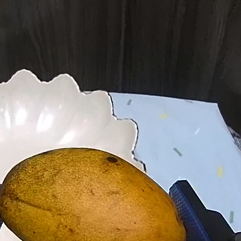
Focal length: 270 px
**Question:** What is the distance between the camera and the yellow-orange mango at (92, 216)?
**Answer:** About 3.2 in from the camera.

**Question:** Tell me how much more distant pixel (70, 28) is than pixel (175, 102).
**Answer:** 4.3 in.

**Question:** From where the camera stands, is pixel (119, 167) or pixel (1, 81) closer?
**Answer:** Pixel (119, 167), it seems.

**Question:** Tell me whether pixel (206, 230) is closer to the camera than pixel (47, 36). True or false?
**Answer:** True

**Question:** Checking: how far is pixel (9, 184) from my camera right now?
**Answer:** Roughly 3.7 in from the viewpoint.

